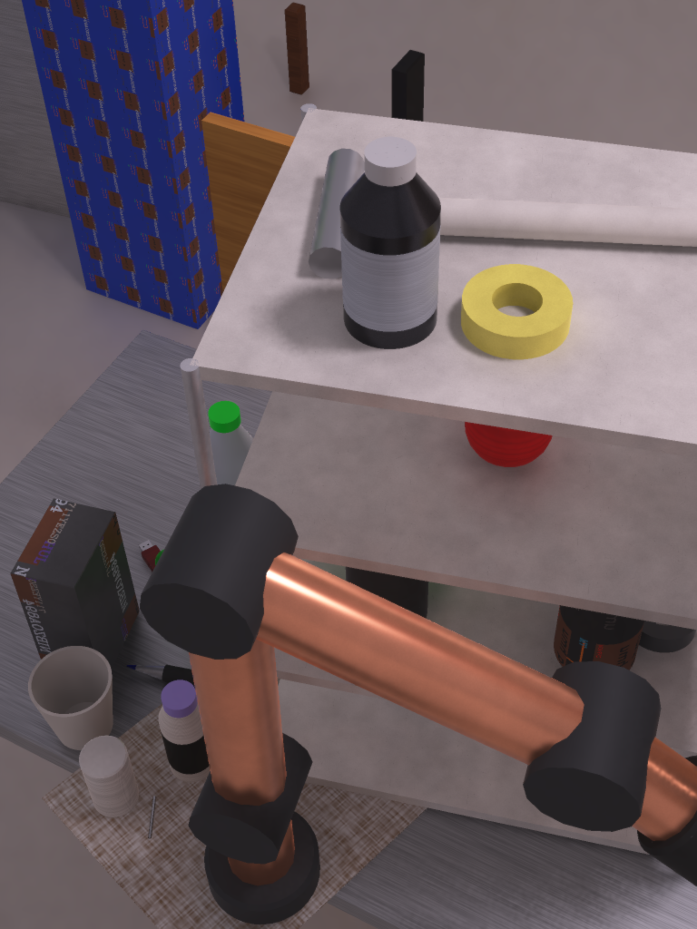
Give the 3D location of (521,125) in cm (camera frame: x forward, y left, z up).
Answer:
(323.4, -42.4, 83.2)

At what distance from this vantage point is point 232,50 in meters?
2.502

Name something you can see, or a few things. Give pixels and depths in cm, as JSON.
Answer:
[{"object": "cylinder", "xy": [109, 776], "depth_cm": 112.5}, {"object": "cup", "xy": [73, 691], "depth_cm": 124.5}]

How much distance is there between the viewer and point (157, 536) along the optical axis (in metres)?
1.396

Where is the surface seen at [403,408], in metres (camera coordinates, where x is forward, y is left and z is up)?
(0.806, -0.034, 0.034)

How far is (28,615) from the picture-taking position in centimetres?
121.6

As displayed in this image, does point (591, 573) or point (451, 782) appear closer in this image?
point (591, 573)

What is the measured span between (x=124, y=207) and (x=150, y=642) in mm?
1489

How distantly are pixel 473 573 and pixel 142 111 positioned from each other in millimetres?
1708

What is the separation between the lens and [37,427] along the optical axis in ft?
8.488

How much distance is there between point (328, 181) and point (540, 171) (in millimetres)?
158

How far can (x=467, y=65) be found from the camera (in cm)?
342.0

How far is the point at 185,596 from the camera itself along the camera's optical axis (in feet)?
2.550

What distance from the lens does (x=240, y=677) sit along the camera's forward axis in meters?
0.861

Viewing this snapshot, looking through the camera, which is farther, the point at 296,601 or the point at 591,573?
the point at 591,573

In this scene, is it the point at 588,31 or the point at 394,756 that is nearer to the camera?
the point at 394,756

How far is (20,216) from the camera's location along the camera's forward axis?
3.040m

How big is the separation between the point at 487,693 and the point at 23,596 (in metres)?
0.537
